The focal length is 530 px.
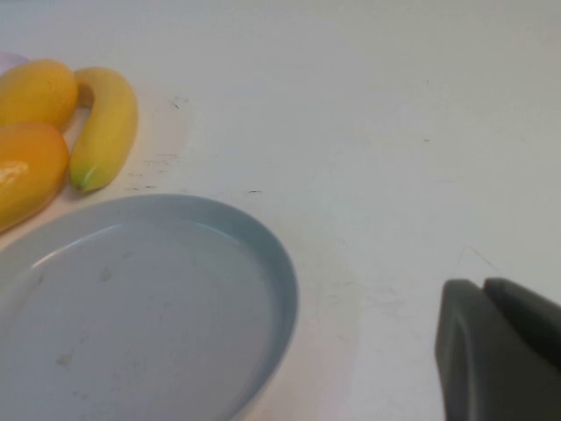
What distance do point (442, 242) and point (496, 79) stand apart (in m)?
0.208

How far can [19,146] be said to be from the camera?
33.6cm

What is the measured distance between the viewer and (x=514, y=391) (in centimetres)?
7.3

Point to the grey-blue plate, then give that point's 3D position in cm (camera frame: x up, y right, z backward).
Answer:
(285, 290), at (-3.6, 0.3, -27.7)

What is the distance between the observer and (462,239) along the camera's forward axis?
0.305 metres

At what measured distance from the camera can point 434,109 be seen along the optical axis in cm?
41.4

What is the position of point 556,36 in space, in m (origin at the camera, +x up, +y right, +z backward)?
(0.173, 0.258, -0.498)

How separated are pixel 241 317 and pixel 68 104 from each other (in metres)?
0.237

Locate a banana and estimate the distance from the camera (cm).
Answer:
[108, 127], 37.5 cm

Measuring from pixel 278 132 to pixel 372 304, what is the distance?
0.587 ft

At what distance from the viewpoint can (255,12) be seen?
23.47 inches

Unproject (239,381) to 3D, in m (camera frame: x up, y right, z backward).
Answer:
(-0.073, -0.018, -0.243)

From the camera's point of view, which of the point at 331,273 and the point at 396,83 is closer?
the point at 331,273

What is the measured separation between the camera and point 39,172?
333 mm

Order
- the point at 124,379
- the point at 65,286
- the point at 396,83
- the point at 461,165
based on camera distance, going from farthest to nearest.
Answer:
the point at 396,83, the point at 461,165, the point at 65,286, the point at 124,379

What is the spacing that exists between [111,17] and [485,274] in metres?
0.513

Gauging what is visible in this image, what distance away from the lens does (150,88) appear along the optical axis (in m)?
0.472

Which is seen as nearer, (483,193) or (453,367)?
(453,367)

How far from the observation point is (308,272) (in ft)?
0.961
